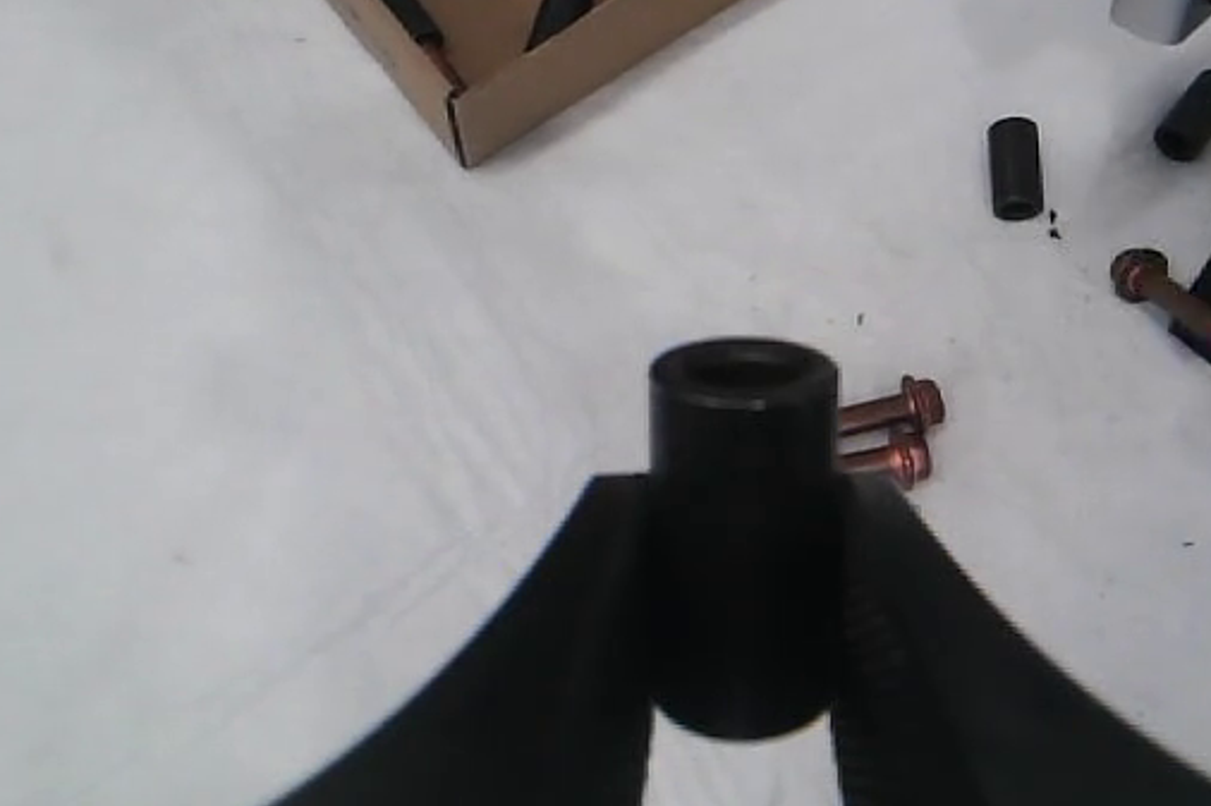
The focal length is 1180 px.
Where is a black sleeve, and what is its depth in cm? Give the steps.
Pixel: (745, 522)
Edge pixels: (743, 338), (743, 740)
Size in the image = 740 - 338 = 402 px
Actual size ~ 3.7 cm
Depth = focal length * actual size / size in the image = 1180 * 3.7 / 402 = 10.9 cm
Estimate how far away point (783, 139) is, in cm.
41.3
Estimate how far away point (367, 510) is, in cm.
34.9
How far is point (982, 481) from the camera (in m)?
0.371
